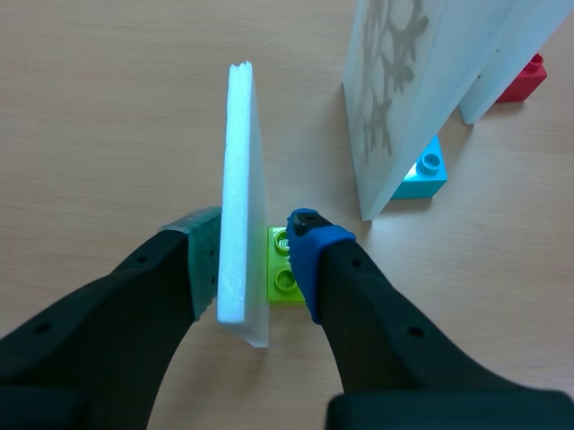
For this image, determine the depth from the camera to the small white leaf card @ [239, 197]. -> 7.8 cm or so.
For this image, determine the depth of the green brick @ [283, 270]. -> 15.5 cm or so.
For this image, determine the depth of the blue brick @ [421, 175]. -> 16.1 cm or so.
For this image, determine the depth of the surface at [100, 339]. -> 6.8 cm or so.
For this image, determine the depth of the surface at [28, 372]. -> 5.6 cm or so.
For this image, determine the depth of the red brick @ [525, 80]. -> 18.0 cm or so.
